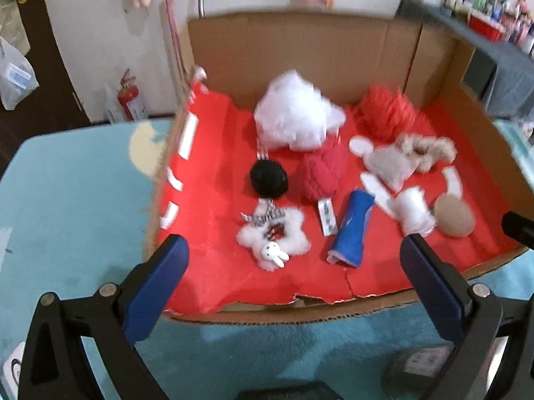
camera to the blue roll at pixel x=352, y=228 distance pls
209 mm
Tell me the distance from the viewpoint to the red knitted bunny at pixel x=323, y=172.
228 mm
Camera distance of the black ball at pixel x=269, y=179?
228 mm
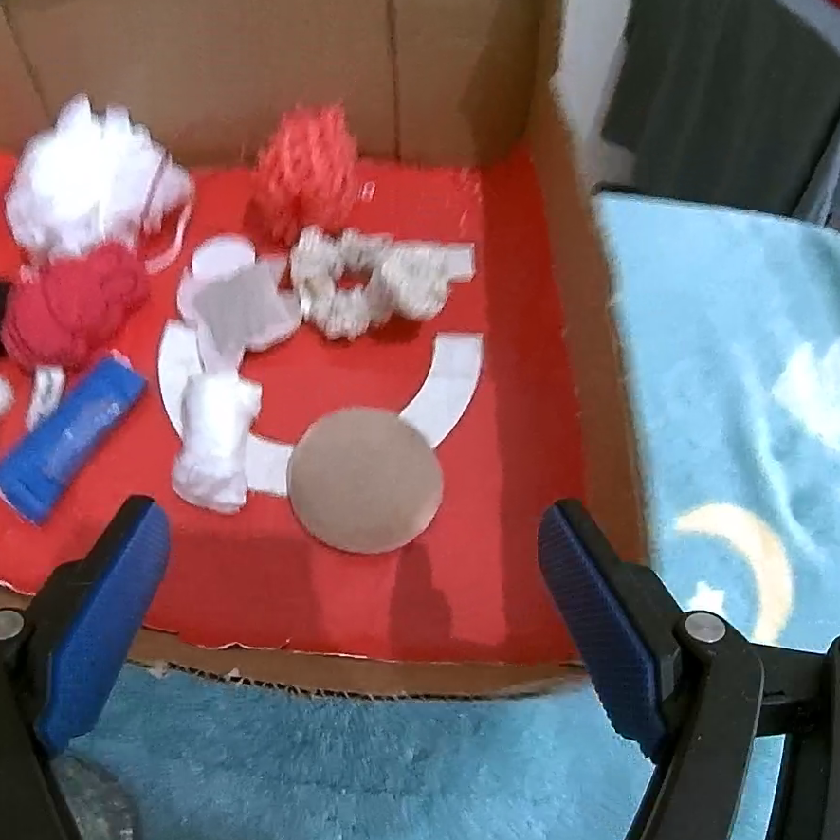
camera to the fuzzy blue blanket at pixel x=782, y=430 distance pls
205 mm
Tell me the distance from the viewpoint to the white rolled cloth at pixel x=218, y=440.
199 mm
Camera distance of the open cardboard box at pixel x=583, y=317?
184 mm
